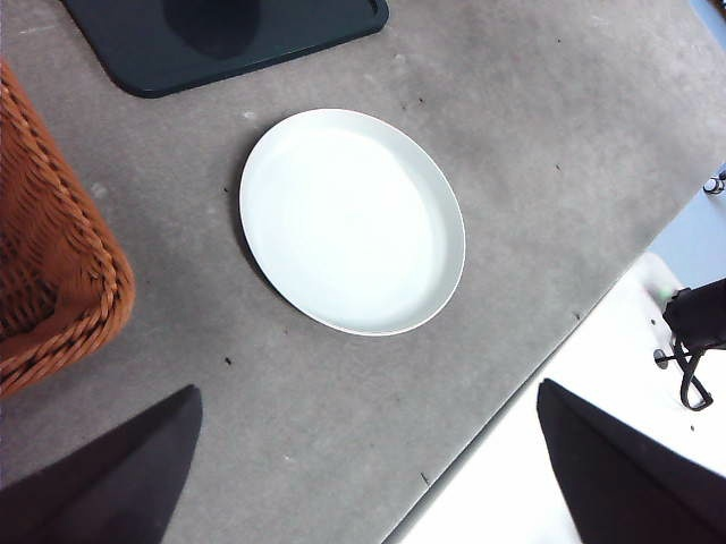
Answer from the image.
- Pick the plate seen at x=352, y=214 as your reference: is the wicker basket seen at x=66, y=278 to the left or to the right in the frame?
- Left.
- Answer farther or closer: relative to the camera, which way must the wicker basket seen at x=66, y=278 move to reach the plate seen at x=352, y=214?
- Farther.
